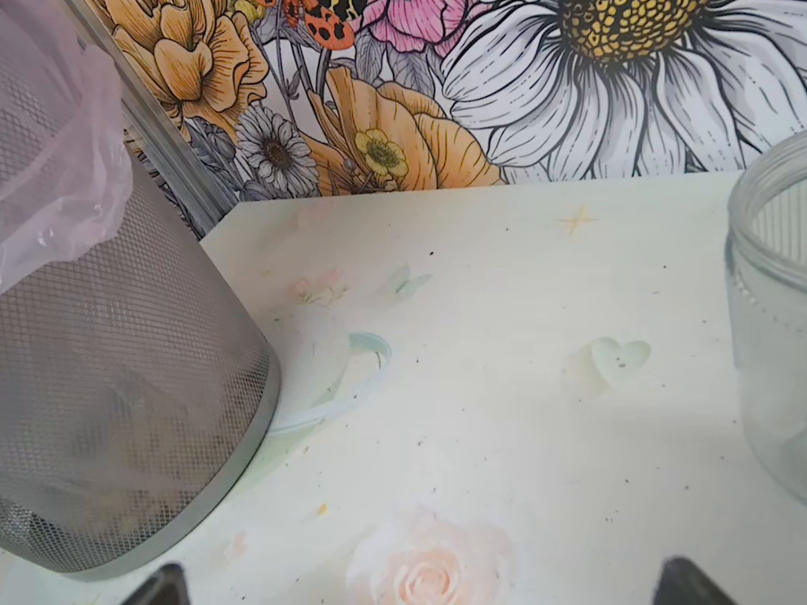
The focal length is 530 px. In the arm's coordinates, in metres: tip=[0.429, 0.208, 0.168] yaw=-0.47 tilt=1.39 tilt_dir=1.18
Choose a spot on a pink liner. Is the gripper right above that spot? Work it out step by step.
Pink liner: at (74, 141)
Spot straight below the gripper: below the image
Gap right in the image ≈ -0.171 m
Gap up in the image ≈ 0.210 m
Image right, in the arm's axes = (cos(yaw), sin(yaw)) = (cos(-0.47), sin(-0.47)) = (0.892, -0.453)
Image up, in the arm's axes = (-sin(yaw), cos(yaw)) = (0.453, 0.892)
Move = gap right × image right + gap up × image up = -0.171 × (0.892, -0.453) + 0.210 × (0.453, 0.892) = (-0.057, 0.265) m
Target = tip + move = (0.429, 0.208) + (-0.057, 0.265) = (0.372, 0.473) m
Length of the move = √((-0.057)² + 0.265²) = 0.271 m
Lined up (within 0.02 m)? 0.271 ≥ 0.02, so no
